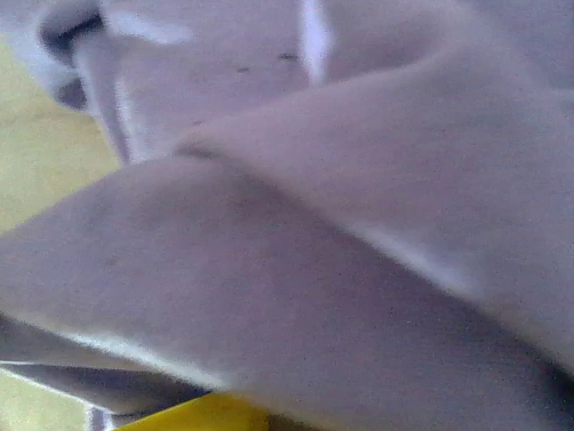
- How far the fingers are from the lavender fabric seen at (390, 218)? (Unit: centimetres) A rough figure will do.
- 5 centimetres, roughly.
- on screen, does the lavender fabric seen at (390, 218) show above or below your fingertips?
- In the picture, the lavender fabric seen at (390, 218) is above the fingertips.
